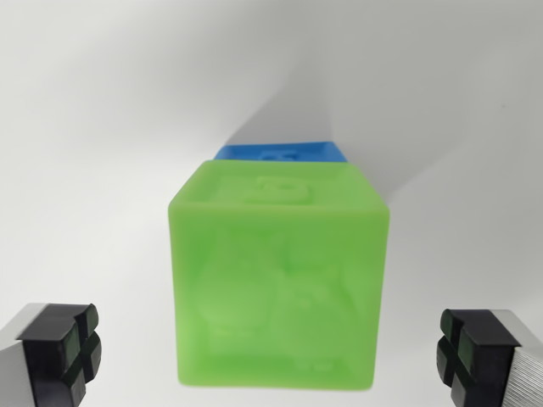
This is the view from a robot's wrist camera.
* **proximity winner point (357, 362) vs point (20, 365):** point (20, 365)
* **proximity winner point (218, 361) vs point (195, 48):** point (218, 361)
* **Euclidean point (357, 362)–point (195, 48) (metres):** 0.15
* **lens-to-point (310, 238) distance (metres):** 0.11
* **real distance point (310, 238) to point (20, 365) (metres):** 0.07
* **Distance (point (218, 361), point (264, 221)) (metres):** 0.04
